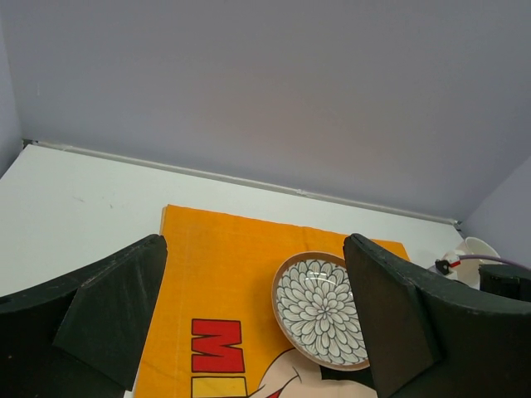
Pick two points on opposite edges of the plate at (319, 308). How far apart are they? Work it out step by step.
Physical size ≈ 18.8 cm
Edge pixels: (301, 254), (329, 367)
Size in the image = √((329 − 301)² + (367 − 254)²) = 116 px
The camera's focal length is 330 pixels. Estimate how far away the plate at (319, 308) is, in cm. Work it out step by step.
Depth = focal length × physical size / size in the image = 330 × 18.8 / 116 = 53.5 cm
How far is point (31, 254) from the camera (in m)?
0.46
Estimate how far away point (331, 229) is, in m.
0.74
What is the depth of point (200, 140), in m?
0.71
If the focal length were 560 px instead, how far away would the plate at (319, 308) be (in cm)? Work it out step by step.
Depth = focal length × physical size / size in the image = 560 × 18.8 / 116 = 90.8 cm
